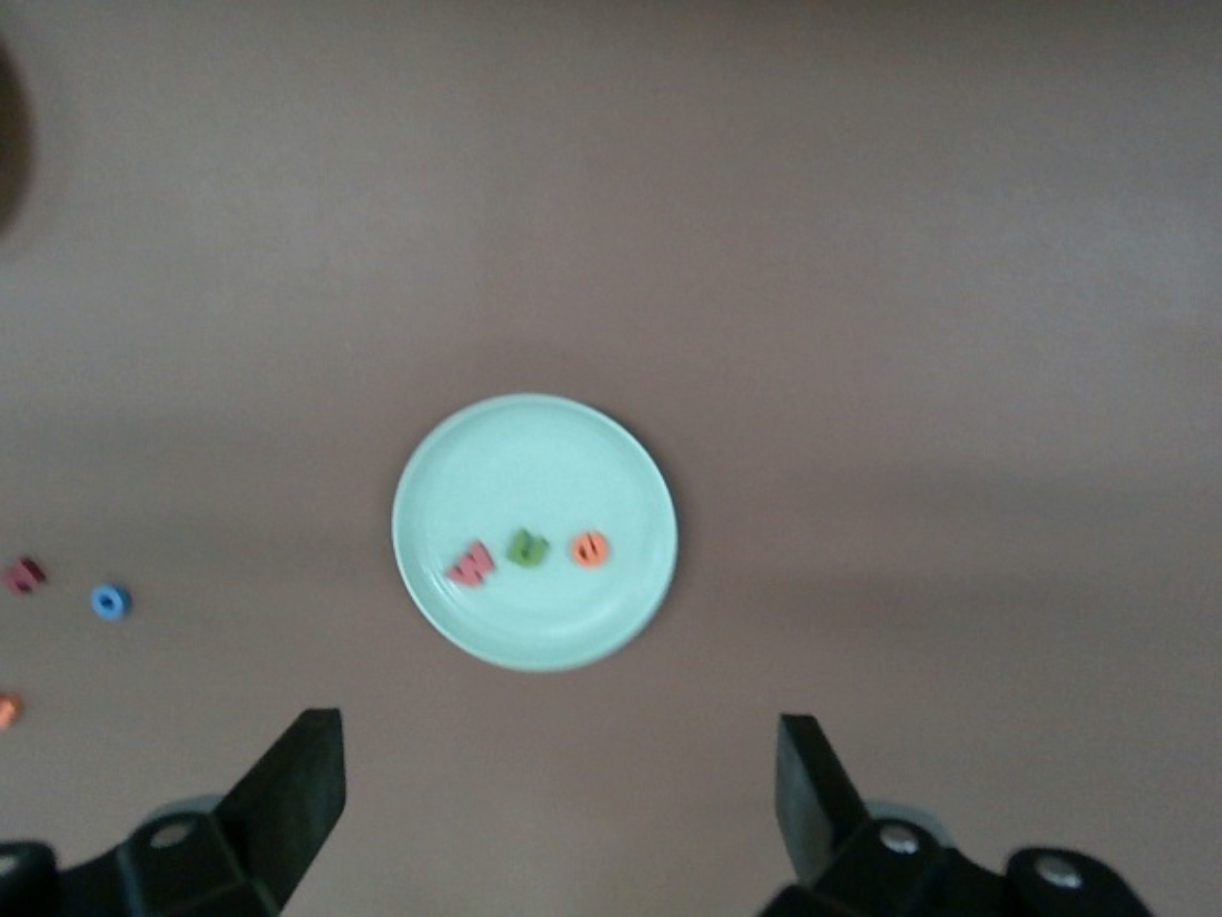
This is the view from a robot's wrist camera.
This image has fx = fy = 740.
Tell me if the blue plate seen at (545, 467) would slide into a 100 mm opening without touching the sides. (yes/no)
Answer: no
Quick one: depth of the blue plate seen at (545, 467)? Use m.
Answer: approximately 0.527 m
